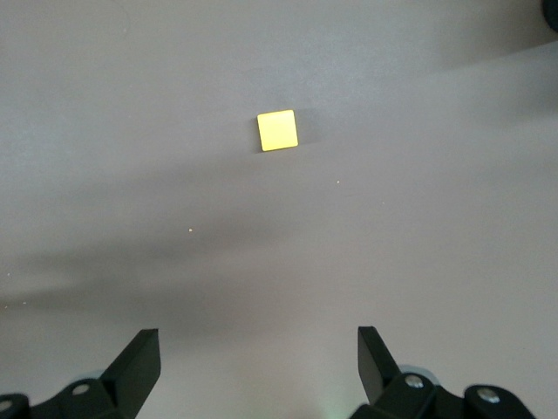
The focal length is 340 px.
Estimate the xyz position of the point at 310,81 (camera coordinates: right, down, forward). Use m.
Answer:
(0.043, -0.188, 0.489)

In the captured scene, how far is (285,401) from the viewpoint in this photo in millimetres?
634

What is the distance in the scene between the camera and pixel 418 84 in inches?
19.40

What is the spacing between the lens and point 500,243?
56.1 cm

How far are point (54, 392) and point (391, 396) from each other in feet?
2.426

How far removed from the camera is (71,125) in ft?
1.624

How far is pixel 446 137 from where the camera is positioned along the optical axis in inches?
20.23

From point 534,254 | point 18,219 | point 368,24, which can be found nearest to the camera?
point 368,24

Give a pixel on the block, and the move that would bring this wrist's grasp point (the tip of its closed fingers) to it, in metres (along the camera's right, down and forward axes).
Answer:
(277, 131), offset (0.006, -0.168, 0.298)

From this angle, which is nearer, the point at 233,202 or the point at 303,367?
the point at 233,202

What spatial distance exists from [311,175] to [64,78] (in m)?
0.385

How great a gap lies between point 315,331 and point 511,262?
35.7cm

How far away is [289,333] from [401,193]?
0.307 meters

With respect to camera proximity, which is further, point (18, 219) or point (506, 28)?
point (18, 219)

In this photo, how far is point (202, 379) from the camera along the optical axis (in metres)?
0.617

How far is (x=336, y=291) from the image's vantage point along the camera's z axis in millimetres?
577

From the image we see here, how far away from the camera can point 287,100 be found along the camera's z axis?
49.5 centimetres

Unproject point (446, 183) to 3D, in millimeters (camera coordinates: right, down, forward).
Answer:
(263, -43, 533)
